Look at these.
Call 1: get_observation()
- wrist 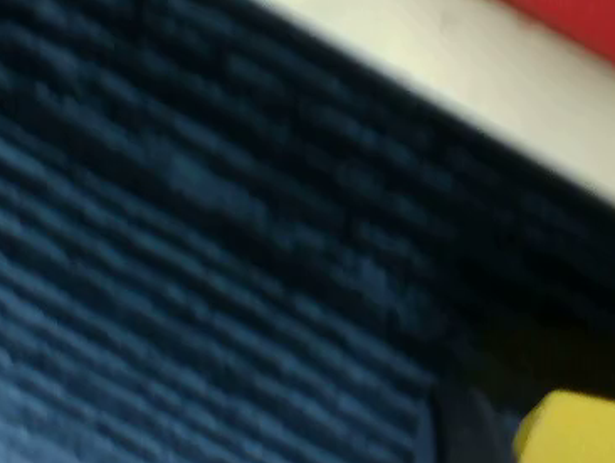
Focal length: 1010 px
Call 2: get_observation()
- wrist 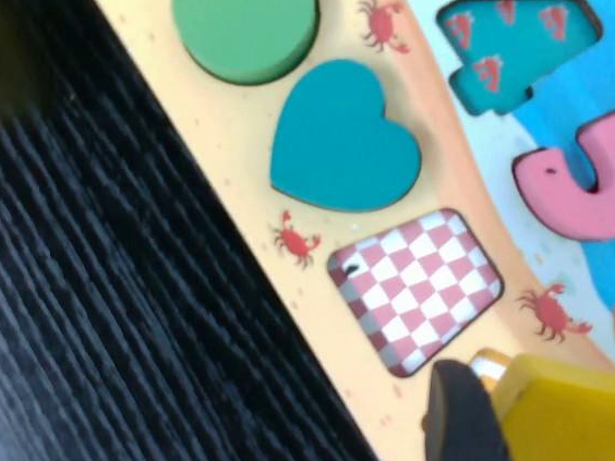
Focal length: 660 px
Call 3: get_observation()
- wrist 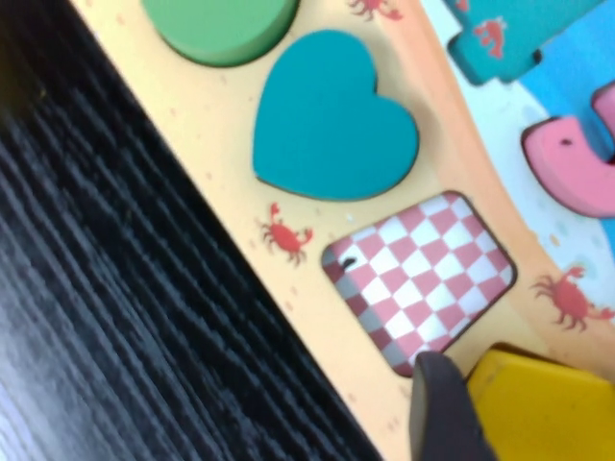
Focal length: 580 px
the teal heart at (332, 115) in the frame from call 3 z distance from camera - 12.8 cm
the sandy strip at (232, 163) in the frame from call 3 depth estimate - 13.4 cm
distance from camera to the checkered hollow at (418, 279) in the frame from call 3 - 13.1 cm
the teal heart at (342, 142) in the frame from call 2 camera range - 16.0 cm
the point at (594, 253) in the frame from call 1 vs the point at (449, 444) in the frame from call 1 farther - the point at (594, 253) in the frame from call 1
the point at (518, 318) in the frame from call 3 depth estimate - 12.9 cm
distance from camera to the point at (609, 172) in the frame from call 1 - 13.7 cm
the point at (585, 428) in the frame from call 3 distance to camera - 11.9 cm
